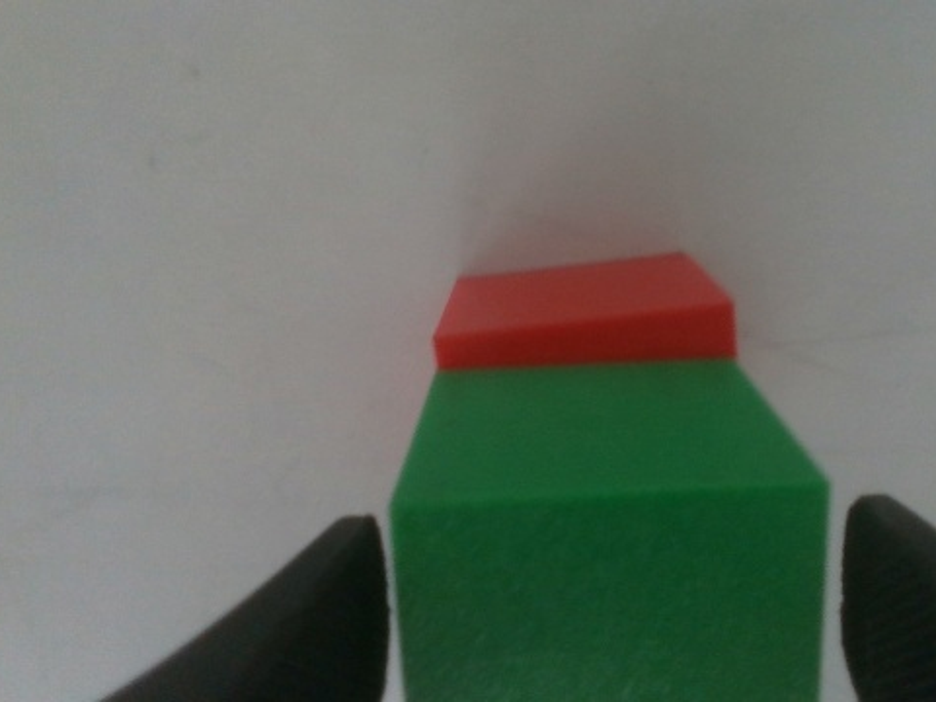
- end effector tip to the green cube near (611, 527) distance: 2.7 centimetres
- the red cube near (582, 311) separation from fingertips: 5.6 centimetres
